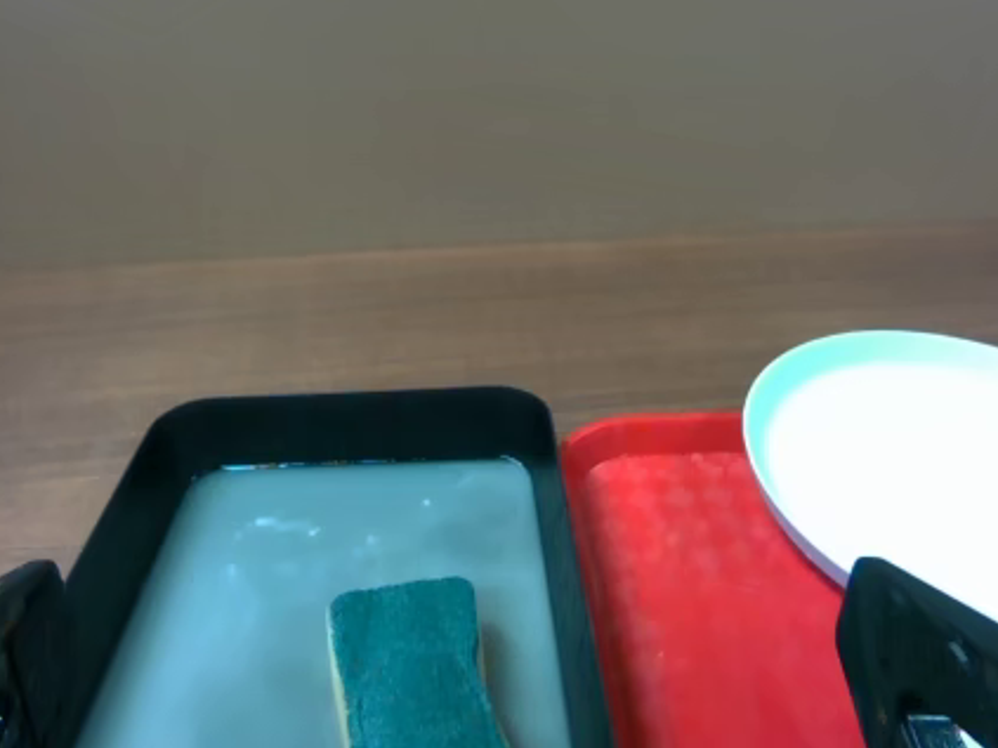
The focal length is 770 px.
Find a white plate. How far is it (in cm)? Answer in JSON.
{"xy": [954, 461], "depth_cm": 36.0}
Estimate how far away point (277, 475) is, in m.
0.381
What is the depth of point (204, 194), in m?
0.606
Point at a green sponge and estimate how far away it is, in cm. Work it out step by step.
Location: (402, 626)
Edges: (335, 685), (479, 663)
Size in the image = √((479 − 335)² + (685 − 663)²) = 146 px
Physical size ≈ 4.8 cm
Distance = focal length × physical size / size in the image = 770 × 4.8 / 146 = 25.3 cm
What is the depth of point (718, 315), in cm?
51.2
